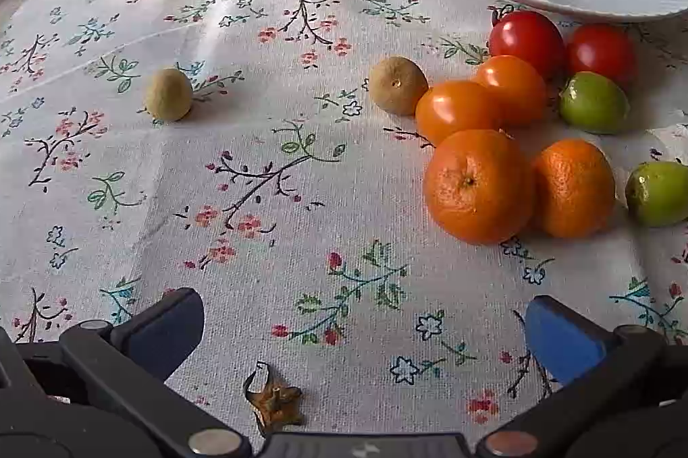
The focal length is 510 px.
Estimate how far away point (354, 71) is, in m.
0.25
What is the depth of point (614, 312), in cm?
16.3
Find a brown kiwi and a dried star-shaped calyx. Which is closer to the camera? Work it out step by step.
Brown kiwi: at (397, 84), depth ≈ 21.4 cm
Dried star-shaped calyx: at (275, 401), depth ≈ 15.1 cm
Comparison: 15.1 < 21.4
Closer: dried star-shaped calyx
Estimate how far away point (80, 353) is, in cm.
7.9
